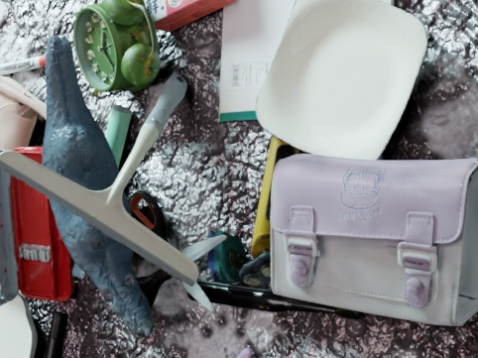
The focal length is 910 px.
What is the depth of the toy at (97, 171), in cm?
106.3
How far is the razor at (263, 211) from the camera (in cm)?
96.9
